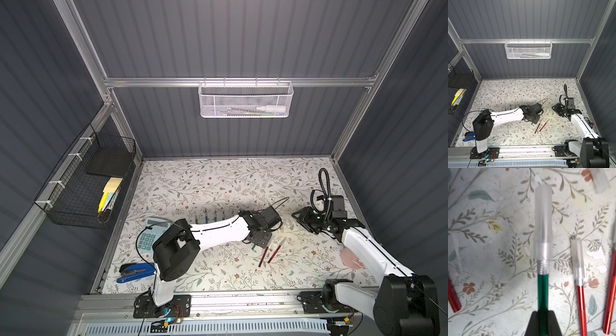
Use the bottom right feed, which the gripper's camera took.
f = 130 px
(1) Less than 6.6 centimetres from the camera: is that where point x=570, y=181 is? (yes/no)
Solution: no
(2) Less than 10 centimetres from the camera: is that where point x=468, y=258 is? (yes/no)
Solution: no
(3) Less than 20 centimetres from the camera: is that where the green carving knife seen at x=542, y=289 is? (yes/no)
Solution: yes
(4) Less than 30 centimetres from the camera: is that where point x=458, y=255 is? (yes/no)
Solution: yes
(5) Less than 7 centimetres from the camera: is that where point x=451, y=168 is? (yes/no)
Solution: no
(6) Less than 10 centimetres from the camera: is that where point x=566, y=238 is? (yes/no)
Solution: no
